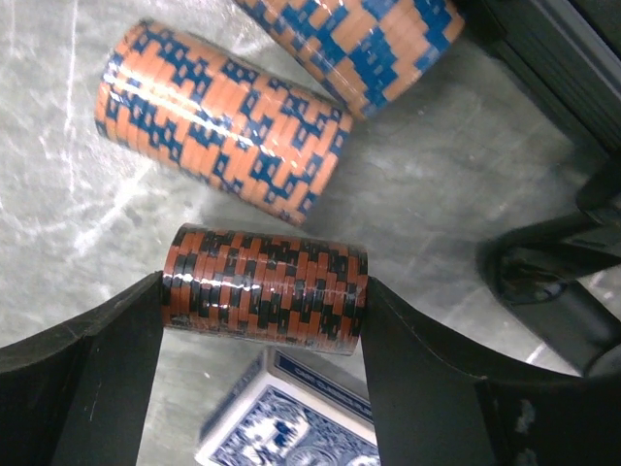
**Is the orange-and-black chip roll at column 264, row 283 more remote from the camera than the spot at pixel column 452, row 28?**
yes

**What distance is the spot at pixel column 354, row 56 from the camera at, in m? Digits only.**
0.110

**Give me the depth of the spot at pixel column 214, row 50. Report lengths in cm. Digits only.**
12.1

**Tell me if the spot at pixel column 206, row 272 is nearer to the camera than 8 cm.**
no

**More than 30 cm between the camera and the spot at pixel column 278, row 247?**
no

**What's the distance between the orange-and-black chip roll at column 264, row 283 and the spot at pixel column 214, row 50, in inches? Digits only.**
2.8

